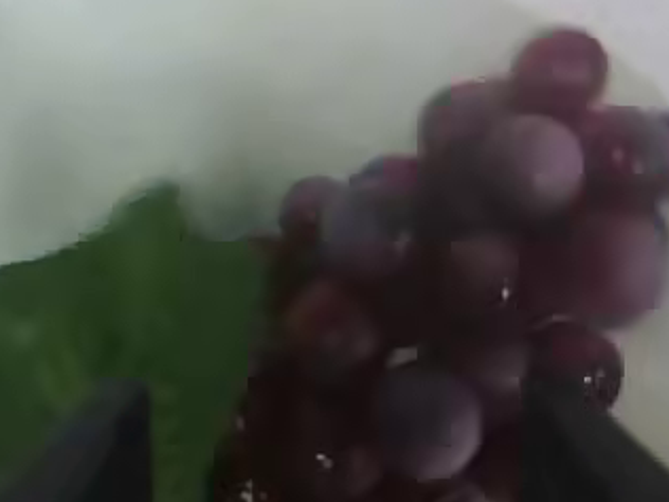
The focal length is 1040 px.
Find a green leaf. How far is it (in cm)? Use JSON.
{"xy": [153, 303], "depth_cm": 20.3}
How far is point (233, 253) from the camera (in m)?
0.205
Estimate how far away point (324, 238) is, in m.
0.178
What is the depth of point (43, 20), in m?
0.219
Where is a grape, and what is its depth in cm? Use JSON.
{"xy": [426, 414], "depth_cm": 17.3}
